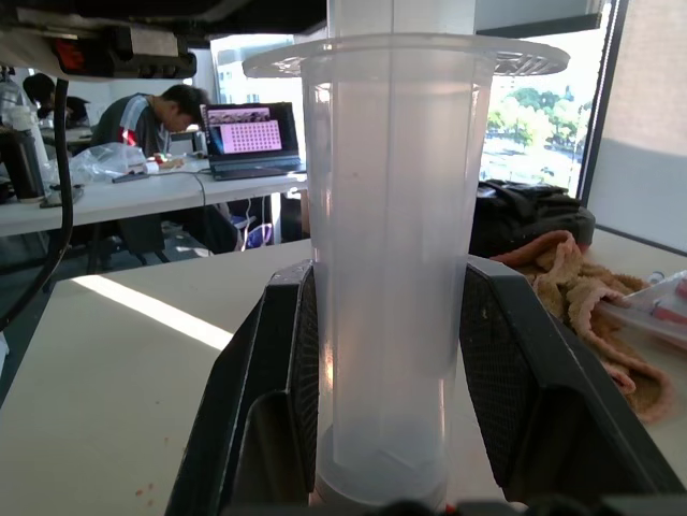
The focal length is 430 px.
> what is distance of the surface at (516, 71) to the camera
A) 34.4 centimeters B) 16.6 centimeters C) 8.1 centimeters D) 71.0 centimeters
C
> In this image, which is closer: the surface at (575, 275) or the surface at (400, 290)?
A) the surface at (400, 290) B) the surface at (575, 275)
A
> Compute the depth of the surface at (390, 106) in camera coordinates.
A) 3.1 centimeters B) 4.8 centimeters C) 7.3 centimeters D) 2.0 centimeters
C
